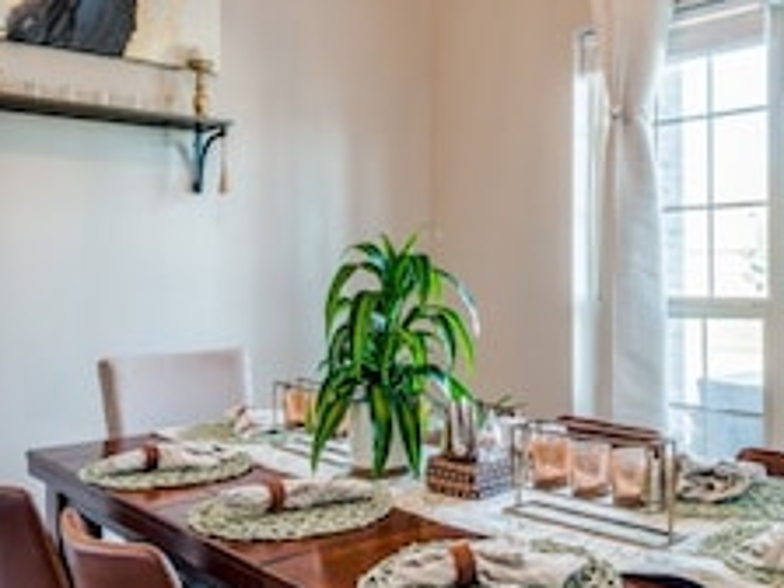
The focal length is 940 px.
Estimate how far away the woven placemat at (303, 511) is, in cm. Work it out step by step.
Opposite edges: (190, 523), (391, 498)
Physical size ≈ 36.5 cm
Apparent size = √((391 − 190)² + (523 − 498)²) = 203 px
Depth = focal length × physical size / apparent size = 940 × 36.5 / 203 = 169.0 cm
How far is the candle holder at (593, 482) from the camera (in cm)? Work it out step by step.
Opposite edges: (512, 459), (675, 487)
Physical size ≈ 30.8 cm
Apparent size = √((675 − 512)² + (487 − 459)²) = 165 px
Depth = focal length × physical size / apparent size = 940 × 30.8 / 165 = 175.5 cm
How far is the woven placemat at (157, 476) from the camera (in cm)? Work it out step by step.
Opposite edges: (82, 476), (251, 472)
Physical size ≈ 35.9 cm
Apparent size = √((251 − 82)² + (476 − 472)²) = 169 px
Depth = focal length × physical size / apparent size = 940 × 35.9 / 169 = 199.7 cm
